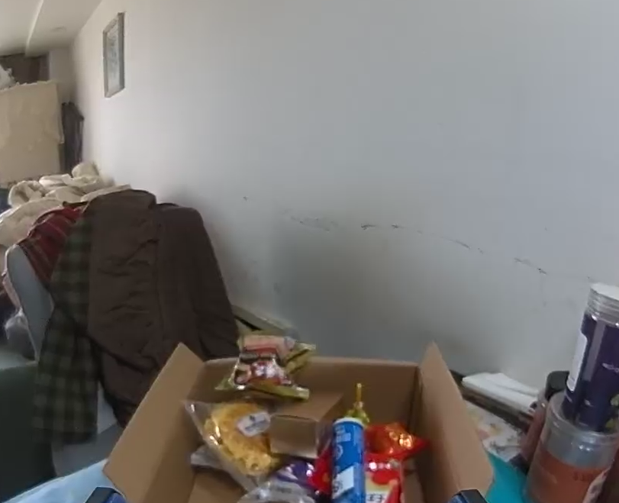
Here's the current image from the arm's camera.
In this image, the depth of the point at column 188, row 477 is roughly 40 centimeters.
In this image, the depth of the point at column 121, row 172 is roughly 207 centimeters.
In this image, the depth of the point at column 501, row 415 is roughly 55 centimeters.
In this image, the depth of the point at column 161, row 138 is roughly 160 centimeters.
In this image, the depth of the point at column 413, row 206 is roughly 75 centimeters.
